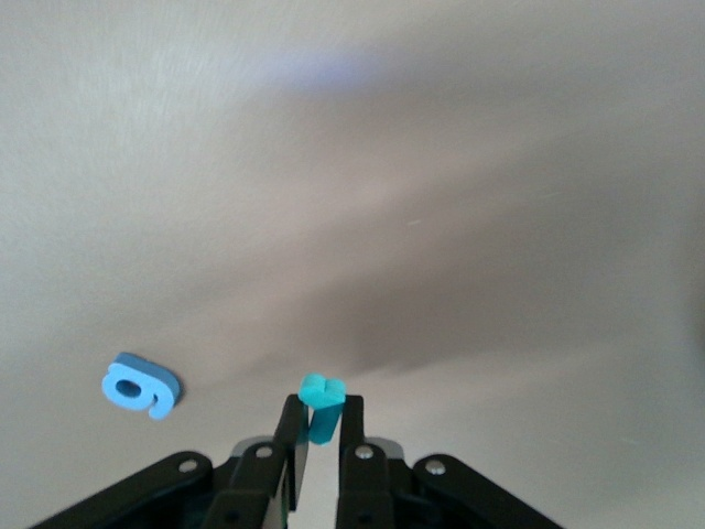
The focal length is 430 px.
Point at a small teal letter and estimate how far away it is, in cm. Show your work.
Pixel: (322, 401)
Edge pixels: (308, 440), (327, 378)
Apparent size = √((327 − 308)² + (440 − 378)²) = 65 px
Actual size ≈ 2.4 cm
Distance = focal length × actual size / apparent size = 430 × 2.4 / 65 = 15.9 cm
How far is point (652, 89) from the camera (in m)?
0.154
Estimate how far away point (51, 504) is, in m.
0.231
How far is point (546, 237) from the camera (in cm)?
17.6
